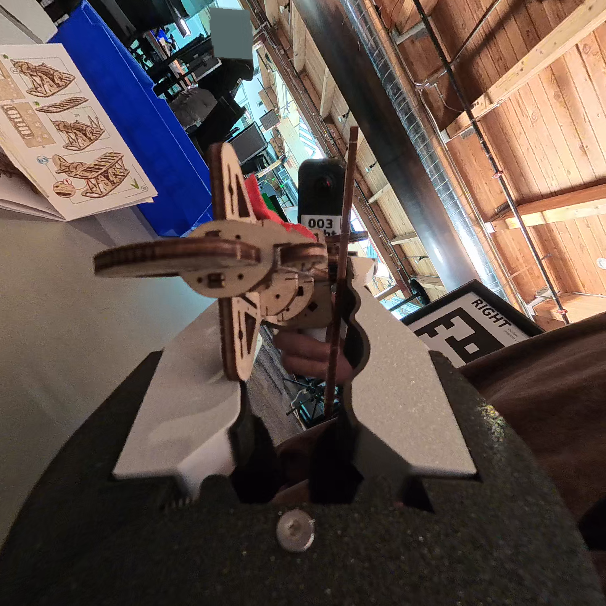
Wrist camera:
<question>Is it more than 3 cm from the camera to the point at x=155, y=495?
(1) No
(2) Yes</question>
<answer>2</answer>
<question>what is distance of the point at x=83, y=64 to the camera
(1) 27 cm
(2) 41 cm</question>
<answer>2</answer>
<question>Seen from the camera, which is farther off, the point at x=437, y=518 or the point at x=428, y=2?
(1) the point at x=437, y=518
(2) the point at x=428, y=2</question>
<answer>2</answer>
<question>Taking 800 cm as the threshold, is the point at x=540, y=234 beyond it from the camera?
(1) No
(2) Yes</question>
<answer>1</answer>
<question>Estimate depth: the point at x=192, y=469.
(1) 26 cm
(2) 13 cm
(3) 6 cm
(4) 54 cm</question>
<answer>3</answer>
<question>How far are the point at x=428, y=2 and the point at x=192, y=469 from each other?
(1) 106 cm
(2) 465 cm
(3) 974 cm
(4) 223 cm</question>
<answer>2</answer>
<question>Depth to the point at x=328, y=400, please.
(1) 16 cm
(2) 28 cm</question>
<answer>1</answer>
